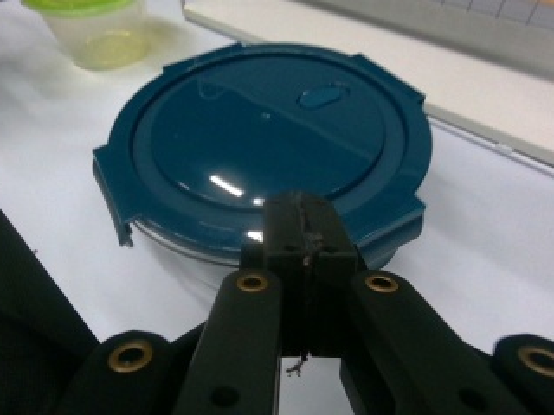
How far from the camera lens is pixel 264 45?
0.21 metres

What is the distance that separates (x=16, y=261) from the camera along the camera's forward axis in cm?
26.8

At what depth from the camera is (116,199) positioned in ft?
0.47

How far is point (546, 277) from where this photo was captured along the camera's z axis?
7.74 inches

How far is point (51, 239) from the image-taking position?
0.708 feet

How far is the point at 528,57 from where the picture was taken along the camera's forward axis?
0.998 ft

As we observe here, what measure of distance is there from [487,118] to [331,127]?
0.15 meters

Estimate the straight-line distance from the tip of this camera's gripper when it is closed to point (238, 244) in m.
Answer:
0.02

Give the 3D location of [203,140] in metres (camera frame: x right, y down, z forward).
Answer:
(-0.033, -0.030, 0.167)

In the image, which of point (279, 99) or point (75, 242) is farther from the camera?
point (75, 242)

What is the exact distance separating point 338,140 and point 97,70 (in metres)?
0.28

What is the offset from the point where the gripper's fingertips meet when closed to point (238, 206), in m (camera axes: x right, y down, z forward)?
(-0.017, -0.007, 0.020)

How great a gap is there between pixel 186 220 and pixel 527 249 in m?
0.18

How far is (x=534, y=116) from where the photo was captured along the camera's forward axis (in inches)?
10.14

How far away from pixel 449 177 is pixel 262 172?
0.15 meters

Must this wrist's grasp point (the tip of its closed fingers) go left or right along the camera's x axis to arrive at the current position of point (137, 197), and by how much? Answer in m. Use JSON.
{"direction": "left", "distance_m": 0.057}

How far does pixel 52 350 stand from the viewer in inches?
9.52

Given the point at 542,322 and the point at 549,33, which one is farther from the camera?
the point at 549,33

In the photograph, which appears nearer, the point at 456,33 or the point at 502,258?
the point at 502,258

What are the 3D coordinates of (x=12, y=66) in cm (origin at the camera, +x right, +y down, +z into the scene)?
(-25.6, -13.7, 34.8)

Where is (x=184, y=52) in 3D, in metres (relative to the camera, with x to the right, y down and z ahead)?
(-0.089, -0.148, 0.354)

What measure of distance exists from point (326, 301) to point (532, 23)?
38.6cm

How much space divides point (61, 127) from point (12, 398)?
7.54 inches

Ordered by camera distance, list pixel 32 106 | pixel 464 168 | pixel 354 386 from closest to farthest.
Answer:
1. pixel 354 386
2. pixel 464 168
3. pixel 32 106

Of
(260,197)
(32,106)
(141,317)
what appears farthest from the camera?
(32,106)

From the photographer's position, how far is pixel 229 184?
145 millimetres

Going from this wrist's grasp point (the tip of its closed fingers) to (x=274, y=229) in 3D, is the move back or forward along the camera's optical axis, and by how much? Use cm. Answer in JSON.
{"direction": "back", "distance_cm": 2.3}
